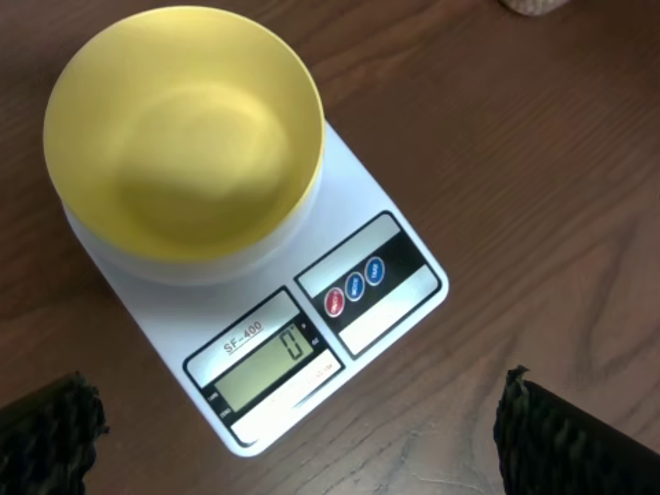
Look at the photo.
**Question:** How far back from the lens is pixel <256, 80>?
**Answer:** 22.8 cm

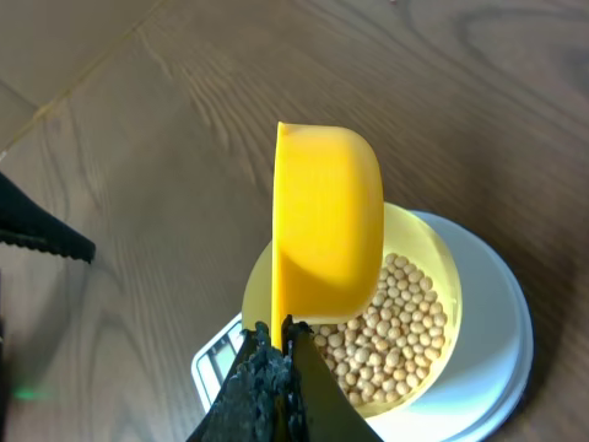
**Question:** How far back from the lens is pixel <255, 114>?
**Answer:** 45.9 cm

